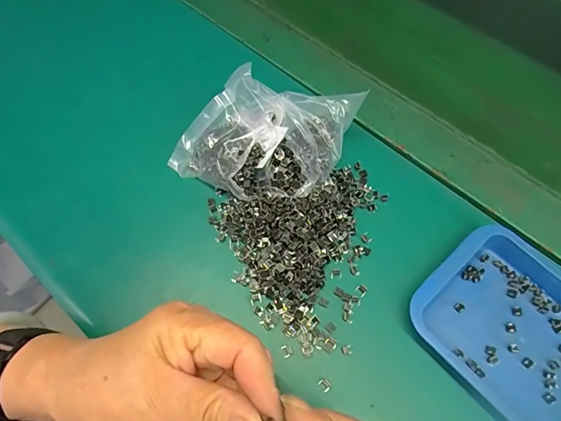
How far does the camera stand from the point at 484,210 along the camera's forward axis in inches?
13.92

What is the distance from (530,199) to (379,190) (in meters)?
0.135

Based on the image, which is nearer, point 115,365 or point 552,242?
point 115,365

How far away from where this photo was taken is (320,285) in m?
0.323

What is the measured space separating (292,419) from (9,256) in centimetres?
99.7

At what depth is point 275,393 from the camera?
18.4cm

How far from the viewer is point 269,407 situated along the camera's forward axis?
0.597ft

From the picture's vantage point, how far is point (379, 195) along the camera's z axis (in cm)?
36.3

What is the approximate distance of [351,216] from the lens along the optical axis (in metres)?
0.349

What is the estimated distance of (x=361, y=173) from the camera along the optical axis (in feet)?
1.215

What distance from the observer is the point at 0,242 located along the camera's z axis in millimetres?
921

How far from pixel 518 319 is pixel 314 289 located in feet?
0.530

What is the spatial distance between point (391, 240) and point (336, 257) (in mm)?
54

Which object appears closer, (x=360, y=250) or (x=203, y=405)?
(x=203, y=405)

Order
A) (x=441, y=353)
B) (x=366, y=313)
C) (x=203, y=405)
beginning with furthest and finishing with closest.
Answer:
(x=366, y=313) > (x=441, y=353) > (x=203, y=405)

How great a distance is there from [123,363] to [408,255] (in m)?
0.243

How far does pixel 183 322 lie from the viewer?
19.3 cm

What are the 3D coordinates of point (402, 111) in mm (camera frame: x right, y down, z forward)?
(122, -99, 402)

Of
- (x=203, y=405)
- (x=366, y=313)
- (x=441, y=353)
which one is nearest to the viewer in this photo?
(x=203, y=405)

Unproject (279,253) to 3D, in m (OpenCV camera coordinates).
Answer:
(-0.001, 0.035, 0.324)

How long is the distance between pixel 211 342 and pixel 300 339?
130 mm

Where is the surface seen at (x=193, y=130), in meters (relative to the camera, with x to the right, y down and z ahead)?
(-0.078, -0.072, 0.358)
